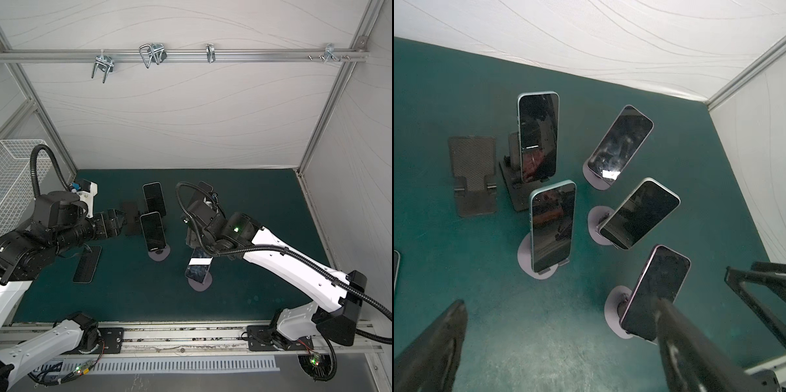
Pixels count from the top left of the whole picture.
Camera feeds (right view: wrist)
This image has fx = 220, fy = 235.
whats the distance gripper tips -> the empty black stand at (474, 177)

~12.3in

